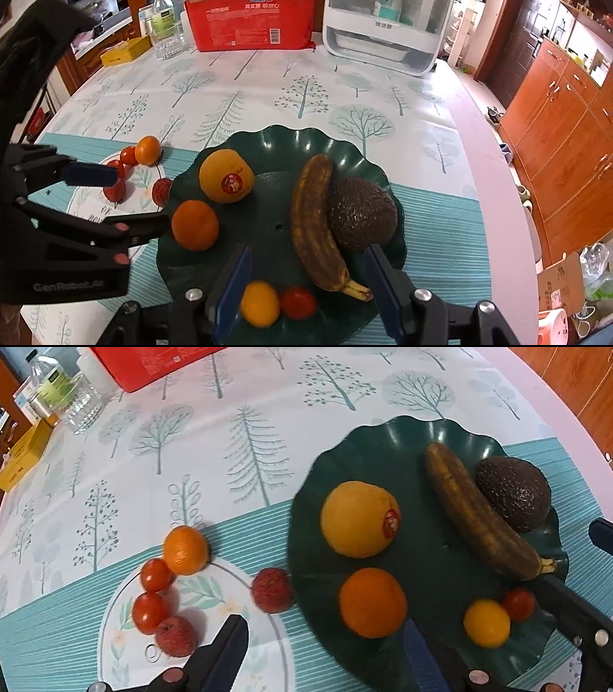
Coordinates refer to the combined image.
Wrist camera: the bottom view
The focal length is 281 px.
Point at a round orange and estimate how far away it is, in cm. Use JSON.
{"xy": [372, 602], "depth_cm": 16.5}
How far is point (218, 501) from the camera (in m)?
0.248
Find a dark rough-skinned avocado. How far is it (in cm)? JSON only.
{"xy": [513, 492], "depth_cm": 17.6}
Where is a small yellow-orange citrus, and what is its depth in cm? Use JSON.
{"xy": [486, 622], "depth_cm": 16.8}
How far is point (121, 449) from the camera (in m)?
0.292
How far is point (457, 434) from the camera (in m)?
0.230
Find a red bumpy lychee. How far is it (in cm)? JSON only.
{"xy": [271, 589], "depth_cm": 18.9}
